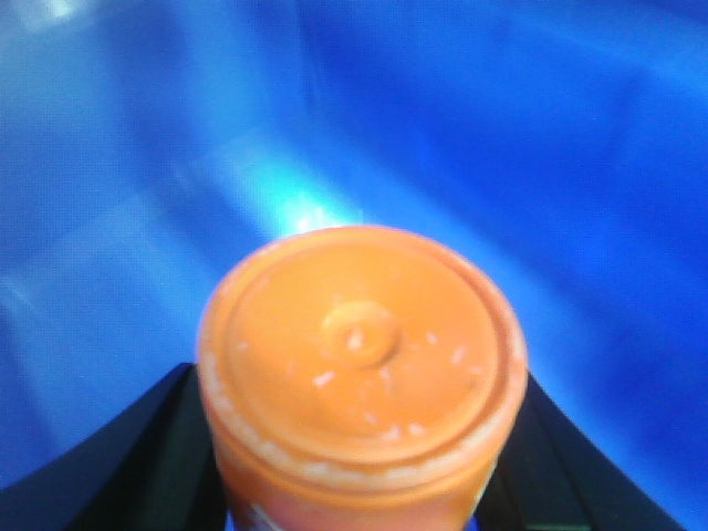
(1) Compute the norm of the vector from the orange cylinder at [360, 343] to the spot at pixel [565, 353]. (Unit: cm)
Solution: about 26 centimetres
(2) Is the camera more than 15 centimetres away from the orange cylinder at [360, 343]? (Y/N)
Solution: N
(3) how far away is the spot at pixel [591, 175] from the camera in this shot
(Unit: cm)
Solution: about 27 centimetres
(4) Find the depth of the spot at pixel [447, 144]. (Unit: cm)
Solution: about 34 centimetres
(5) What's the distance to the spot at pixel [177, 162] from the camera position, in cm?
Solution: about 39 centimetres
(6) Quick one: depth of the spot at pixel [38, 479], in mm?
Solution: about 70 millimetres
